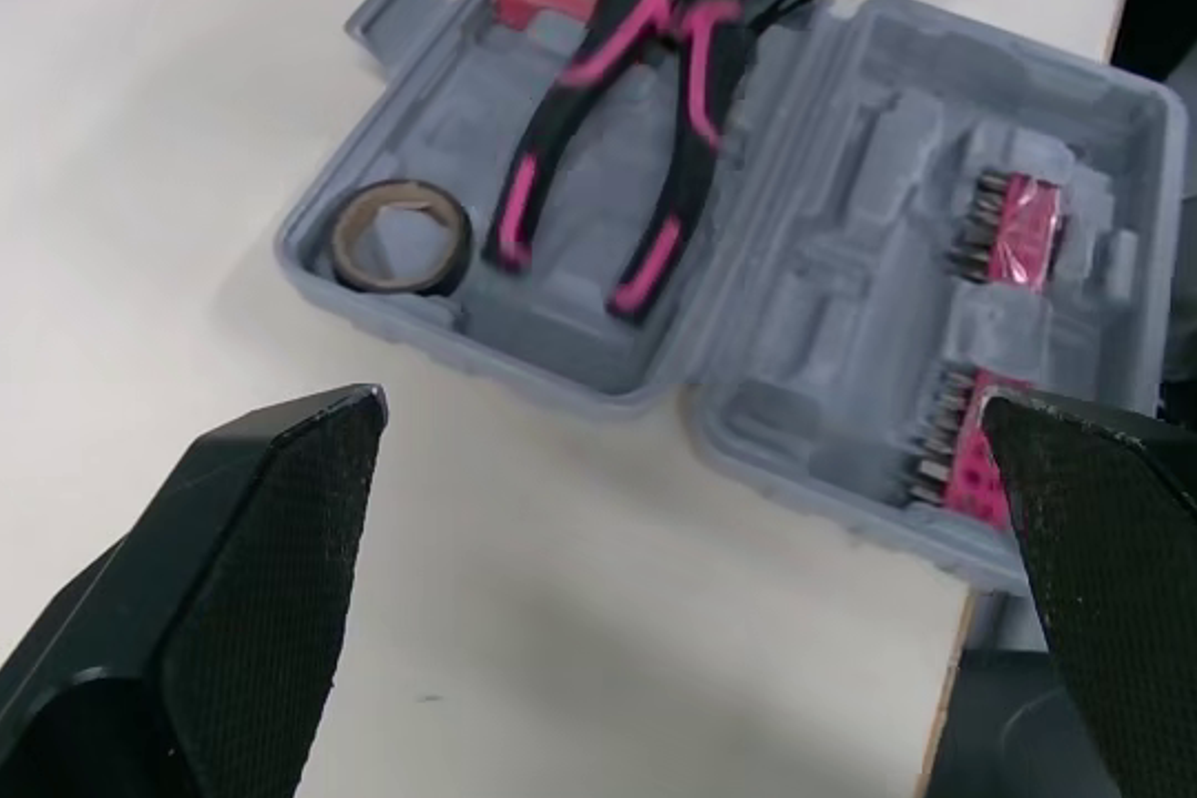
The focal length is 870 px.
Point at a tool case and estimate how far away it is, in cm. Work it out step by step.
Pixel: (816, 313)
Edges: (380, 100), (1158, 366)
Size in the image = √((1158 − 380)² + (366 − 100)²) = 822 px
Actual size ≈ 25.6 cm
Depth = focal length × actual size ÷ size in the image = 870 × 25.6 ÷ 822 = 27.1 cm
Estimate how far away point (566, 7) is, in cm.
30.8
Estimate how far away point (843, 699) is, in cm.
21.6
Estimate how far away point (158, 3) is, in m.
0.330
